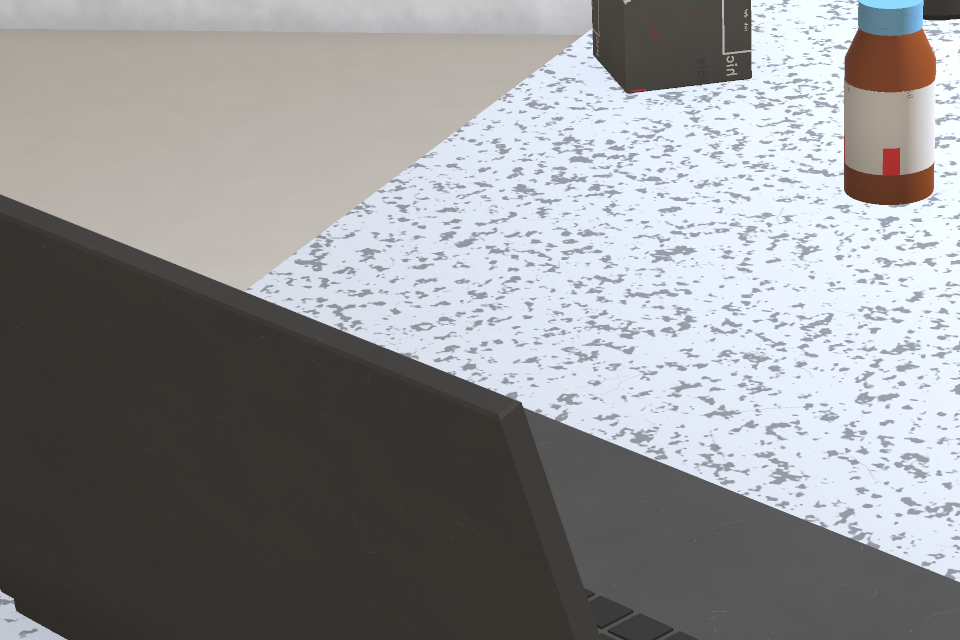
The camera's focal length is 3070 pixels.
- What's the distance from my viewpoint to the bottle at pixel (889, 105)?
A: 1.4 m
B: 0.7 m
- A: 1.4 m
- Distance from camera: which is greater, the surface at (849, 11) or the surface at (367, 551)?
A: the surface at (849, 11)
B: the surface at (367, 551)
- A: the surface at (849, 11)
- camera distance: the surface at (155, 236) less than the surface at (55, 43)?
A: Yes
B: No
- A: Yes
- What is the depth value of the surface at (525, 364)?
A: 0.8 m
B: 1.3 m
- B: 1.3 m
